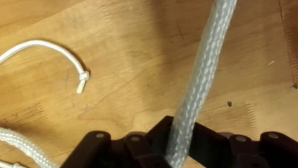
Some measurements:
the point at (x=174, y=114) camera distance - 26.2 cm
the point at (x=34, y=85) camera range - 25.7 cm
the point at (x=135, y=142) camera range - 11.7 cm
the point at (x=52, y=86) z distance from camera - 25.6 cm
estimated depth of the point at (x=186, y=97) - 14.1 cm
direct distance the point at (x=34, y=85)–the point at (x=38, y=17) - 7.4 cm
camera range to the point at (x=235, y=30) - 23.2 cm
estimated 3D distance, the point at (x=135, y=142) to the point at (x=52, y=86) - 17.4 cm
